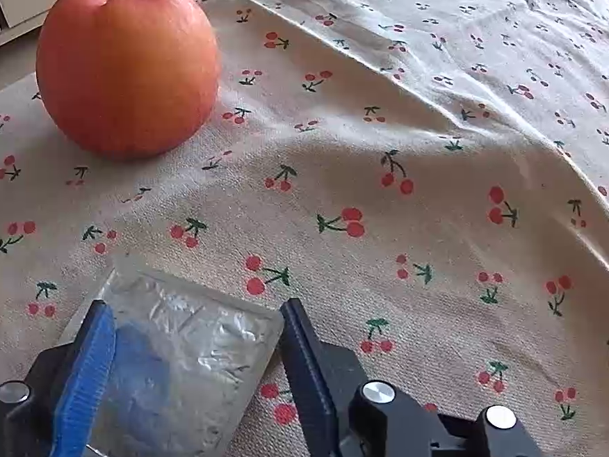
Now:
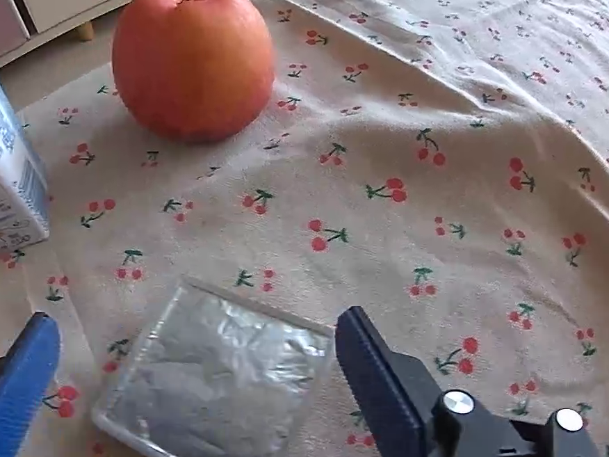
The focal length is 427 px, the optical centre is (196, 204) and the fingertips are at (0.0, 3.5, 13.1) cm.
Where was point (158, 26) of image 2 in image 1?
[84, 26]
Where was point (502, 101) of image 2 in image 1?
[484, 119]
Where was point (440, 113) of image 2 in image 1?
[411, 131]
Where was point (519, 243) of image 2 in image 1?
[496, 289]
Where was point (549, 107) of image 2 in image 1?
[536, 126]
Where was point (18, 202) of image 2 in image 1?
out of view
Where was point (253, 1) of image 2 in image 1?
out of view
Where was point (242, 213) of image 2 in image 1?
[170, 246]
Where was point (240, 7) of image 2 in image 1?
[179, 6]
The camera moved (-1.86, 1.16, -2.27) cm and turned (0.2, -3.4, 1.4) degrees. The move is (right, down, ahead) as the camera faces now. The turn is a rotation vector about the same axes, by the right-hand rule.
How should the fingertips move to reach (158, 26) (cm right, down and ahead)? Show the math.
Same point in image 1: (84, 26)
Lens distortion: too large to triangulate
Depth by eye ≈ 16.6 cm
Right of the camera ≈ -1.6 cm
Down from the camera ≈ -7.4 cm
Offset = (right, down, depth) - fingertips = (-1.6, -7.4, 16.6) - (0.0, 3.5, 13.1) = (-1.6, -10.9, 3.5) cm
Between the fingers? no
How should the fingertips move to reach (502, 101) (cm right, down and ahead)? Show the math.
Same point in image 1: (484, 119)
Lens distortion: too large to triangulate
Depth by eye ≈ 16.4 cm
Right of the camera ≈ 14.9 cm
Down from the camera ≈ -5.0 cm
Offset = (right, down, depth) - fingertips = (14.9, -5.0, 16.4) - (0.0, 3.5, 13.1) = (14.9, -8.5, 3.3) cm
Between the fingers? no
